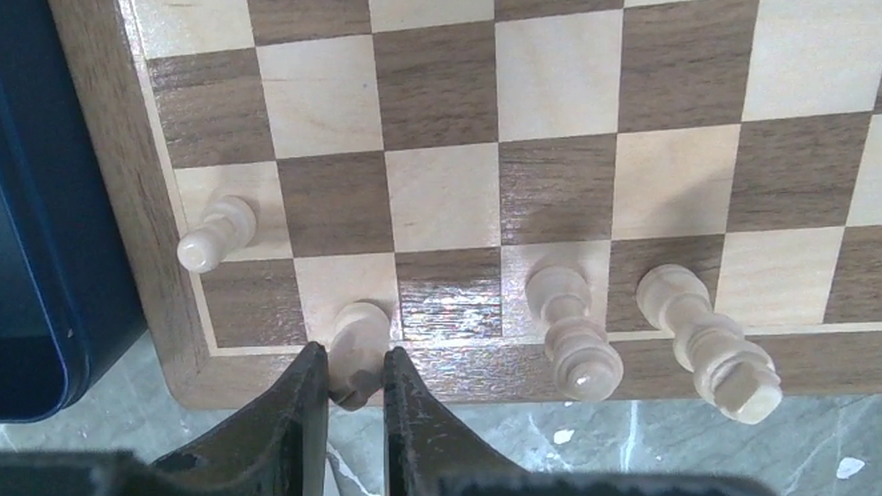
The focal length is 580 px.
[request] The pale piece already located at (728, 362) width?
[reply] 0.6 inches.
[request] Report the depth value at the pale piece already located at (728, 362).
A: 26.3 inches
B: 4.9 inches
C: 8.5 inches
D: 15.0 inches
[reply] B: 4.9 inches
